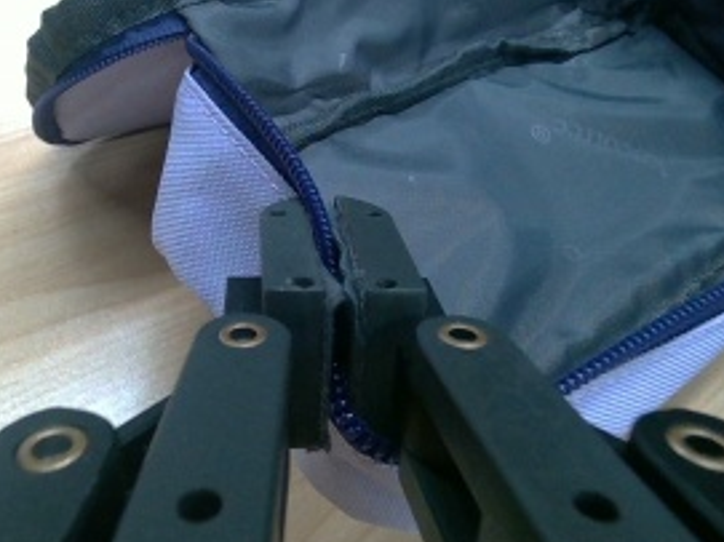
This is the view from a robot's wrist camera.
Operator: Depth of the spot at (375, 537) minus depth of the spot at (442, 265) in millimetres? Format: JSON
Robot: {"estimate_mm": 24}
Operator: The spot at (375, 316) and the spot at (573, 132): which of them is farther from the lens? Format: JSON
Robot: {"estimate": "spot at (573, 132)"}
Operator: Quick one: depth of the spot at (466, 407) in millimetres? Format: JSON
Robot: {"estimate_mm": 64}
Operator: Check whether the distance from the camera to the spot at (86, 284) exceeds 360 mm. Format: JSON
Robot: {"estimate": false}
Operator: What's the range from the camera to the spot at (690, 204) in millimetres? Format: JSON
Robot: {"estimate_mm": 187}
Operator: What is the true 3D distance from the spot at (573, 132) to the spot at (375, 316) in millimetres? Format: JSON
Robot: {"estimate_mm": 144}
